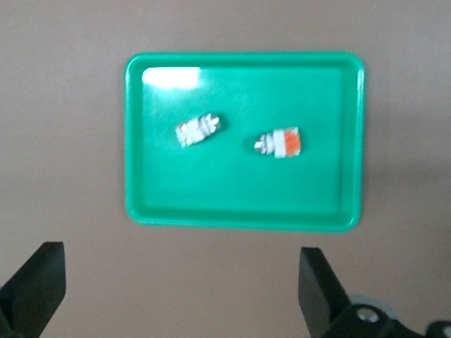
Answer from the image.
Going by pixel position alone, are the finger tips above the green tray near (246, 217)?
No.
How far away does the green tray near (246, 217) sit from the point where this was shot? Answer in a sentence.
That's 586 millimetres.
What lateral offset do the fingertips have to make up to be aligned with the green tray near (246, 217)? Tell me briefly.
Roughly 66 millimetres right.
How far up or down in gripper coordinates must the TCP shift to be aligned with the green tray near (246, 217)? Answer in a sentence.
You'd move 118 millimetres down.
